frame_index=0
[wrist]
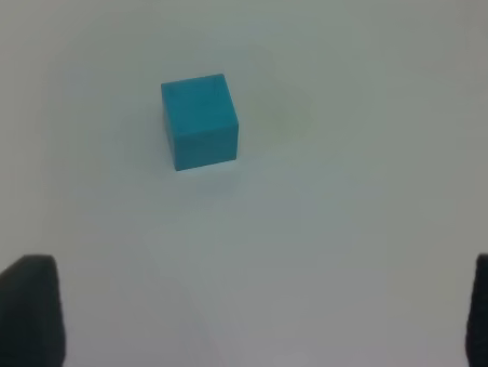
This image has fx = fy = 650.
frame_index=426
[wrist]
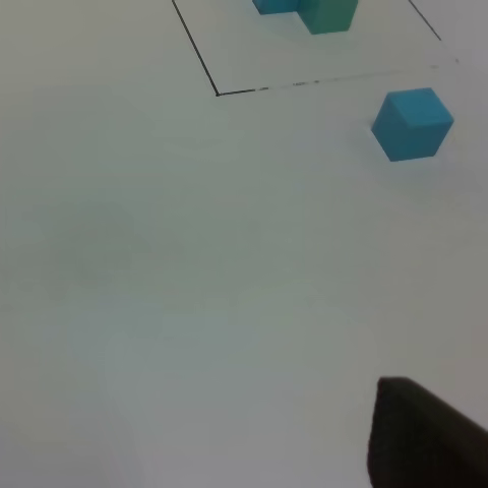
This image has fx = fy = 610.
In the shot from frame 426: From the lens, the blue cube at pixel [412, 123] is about 18.2 in away.
